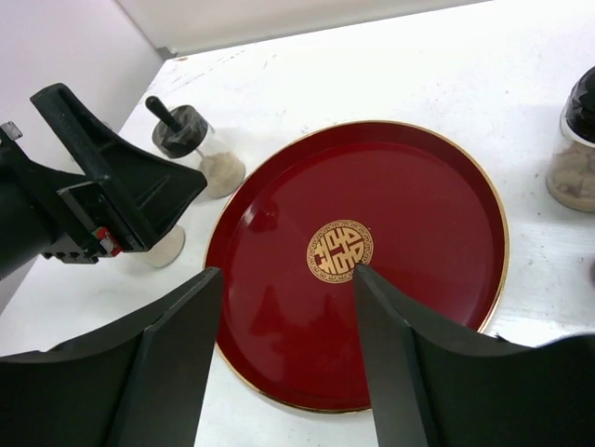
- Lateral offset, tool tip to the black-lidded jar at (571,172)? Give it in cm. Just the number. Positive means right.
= 21.5
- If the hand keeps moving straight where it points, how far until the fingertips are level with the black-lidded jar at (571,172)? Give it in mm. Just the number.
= 128
